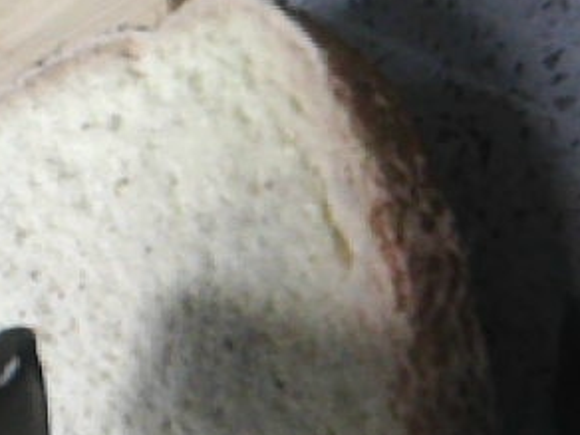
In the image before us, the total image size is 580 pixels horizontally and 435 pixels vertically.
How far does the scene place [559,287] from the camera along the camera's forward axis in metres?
0.136

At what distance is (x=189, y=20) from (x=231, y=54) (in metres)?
0.010

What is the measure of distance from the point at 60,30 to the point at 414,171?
97 millimetres

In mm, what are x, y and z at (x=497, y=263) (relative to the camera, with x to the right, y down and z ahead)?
(30, 6, 143)

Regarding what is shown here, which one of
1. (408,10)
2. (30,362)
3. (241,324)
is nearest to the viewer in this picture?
(30,362)

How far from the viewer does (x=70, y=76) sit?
0.513ft

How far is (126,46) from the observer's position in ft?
0.488

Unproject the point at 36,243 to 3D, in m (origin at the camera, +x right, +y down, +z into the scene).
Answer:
(-0.040, 0.004, 0.157)

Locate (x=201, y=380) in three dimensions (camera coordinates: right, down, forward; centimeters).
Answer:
(-1.2, 2.1, 13.1)

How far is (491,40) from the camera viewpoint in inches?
5.83

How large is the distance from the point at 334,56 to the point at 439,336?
38 mm

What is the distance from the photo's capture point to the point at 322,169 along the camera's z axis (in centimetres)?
12.3

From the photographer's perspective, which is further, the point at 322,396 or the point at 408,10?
the point at 408,10

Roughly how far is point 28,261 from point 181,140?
0.037 metres

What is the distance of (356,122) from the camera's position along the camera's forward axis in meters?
0.121

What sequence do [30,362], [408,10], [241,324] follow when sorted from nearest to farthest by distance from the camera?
[30,362], [241,324], [408,10]

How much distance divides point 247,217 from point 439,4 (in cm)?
5.2

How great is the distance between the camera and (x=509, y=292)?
141 millimetres

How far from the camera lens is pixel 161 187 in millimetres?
140

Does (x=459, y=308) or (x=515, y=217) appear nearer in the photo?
(x=459, y=308)

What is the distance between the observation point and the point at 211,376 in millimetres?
130

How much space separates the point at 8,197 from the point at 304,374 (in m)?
0.068

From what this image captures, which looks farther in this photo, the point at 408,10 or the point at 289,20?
the point at 408,10
